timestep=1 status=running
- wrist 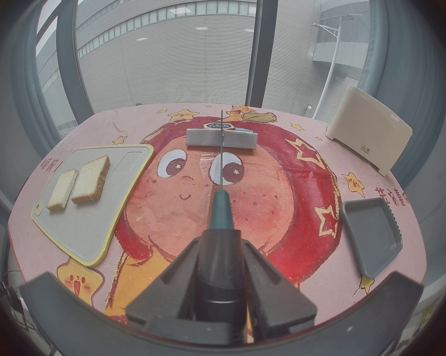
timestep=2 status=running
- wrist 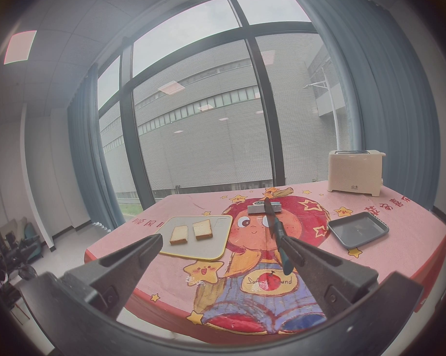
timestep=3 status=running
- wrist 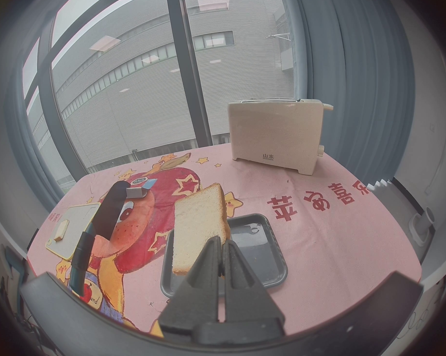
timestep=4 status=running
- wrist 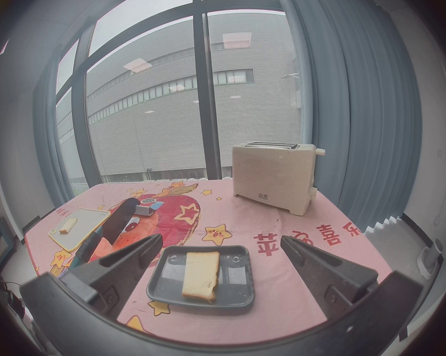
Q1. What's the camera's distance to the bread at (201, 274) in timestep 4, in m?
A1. 0.161 m

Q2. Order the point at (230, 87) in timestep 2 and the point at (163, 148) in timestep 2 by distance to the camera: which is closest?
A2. the point at (230, 87) in timestep 2

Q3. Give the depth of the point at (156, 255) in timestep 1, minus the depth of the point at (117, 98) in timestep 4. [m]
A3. -0.706 m

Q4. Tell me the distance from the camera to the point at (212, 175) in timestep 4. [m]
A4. 0.815 m

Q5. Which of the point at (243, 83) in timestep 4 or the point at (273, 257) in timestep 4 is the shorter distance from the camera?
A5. the point at (273, 257) in timestep 4

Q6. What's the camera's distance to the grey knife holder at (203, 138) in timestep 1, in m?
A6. 0.192 m

